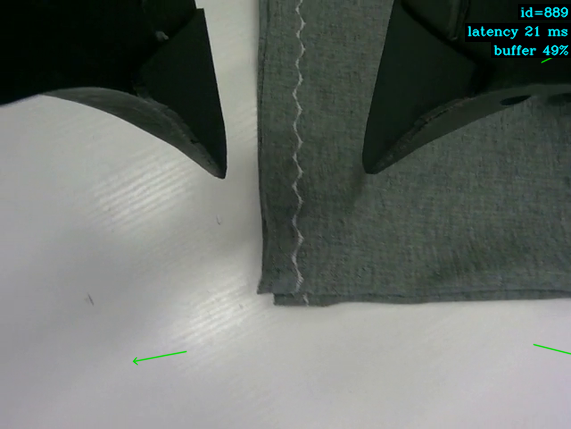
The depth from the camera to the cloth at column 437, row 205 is 0.24 m.
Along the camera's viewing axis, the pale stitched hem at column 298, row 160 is 0.23 m out.
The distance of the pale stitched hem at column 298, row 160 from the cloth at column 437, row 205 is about 0.10 m.
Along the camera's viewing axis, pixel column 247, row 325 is 0.22 m out.
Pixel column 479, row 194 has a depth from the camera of 0.24 m.
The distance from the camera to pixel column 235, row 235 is 0.23 m.
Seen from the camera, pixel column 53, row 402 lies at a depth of 0.21 m.
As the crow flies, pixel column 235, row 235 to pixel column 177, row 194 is 0.05 m.
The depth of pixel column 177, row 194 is 0.23 m.
